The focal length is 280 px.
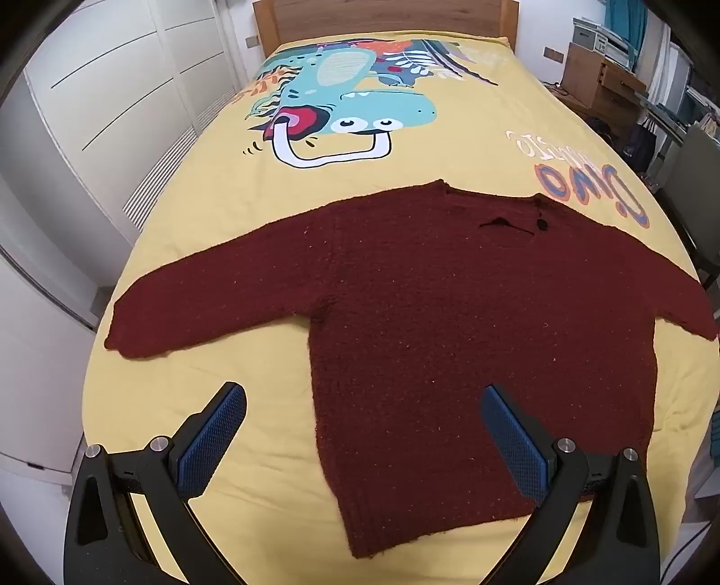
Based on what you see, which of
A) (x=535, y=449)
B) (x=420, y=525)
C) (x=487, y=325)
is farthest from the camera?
(x=487, y=325)

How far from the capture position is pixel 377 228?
1.114 ft

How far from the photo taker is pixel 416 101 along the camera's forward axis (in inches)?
23.77

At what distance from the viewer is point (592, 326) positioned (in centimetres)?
28.2

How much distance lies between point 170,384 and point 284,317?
181 millimetres

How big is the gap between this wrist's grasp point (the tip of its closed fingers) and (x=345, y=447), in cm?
14.6

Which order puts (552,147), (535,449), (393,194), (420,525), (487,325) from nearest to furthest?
(535,449) < (420,525) < (487,325) < (393,194) < (552,147)

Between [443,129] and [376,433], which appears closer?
[376,433]

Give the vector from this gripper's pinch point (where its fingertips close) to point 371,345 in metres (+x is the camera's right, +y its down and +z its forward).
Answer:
(0.009, 0.008, 0.145)

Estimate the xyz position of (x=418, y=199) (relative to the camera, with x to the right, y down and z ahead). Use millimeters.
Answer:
(77, -146, 369)

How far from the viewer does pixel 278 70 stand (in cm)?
84.4

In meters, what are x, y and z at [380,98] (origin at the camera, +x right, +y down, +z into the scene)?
(0.047, -0.567, 0.622)

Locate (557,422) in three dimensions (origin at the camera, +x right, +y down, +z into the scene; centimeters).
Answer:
(20.7, 12.8, 22.5)

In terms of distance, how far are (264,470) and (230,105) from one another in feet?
3.69

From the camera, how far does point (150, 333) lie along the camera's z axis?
0.31m

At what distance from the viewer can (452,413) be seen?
24.0 cm

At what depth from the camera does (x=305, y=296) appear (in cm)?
30.3

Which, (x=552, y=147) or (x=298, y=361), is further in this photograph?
(x=552, y=147)

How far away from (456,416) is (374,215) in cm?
26.0

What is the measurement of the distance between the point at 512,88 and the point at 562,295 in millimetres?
924

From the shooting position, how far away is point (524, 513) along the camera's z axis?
18.6cm

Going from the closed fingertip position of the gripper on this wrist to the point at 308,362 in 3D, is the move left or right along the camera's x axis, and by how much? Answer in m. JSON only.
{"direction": "left", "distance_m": 0.057}

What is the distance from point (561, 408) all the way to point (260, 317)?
1.160ft

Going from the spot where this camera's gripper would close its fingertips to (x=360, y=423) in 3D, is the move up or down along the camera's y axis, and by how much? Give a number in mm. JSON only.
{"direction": "down", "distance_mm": 77}

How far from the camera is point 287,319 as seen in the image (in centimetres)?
30.2

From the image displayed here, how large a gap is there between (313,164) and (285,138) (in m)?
0.15
